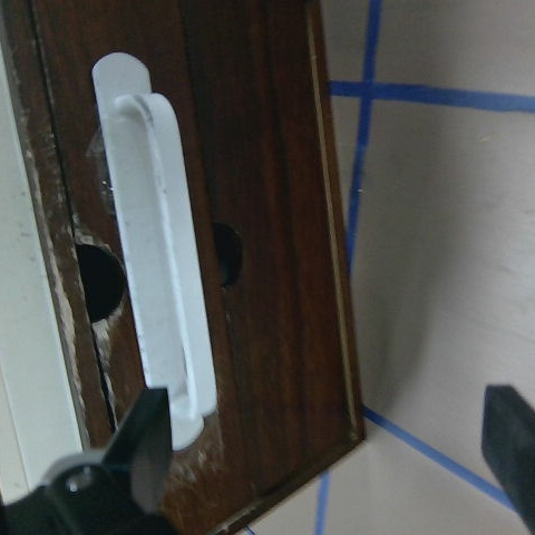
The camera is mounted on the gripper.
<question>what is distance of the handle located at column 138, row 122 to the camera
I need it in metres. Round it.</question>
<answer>0.25 m, roughly.</answer>
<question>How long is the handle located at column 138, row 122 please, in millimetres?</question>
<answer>206 mm end to end.</answer>
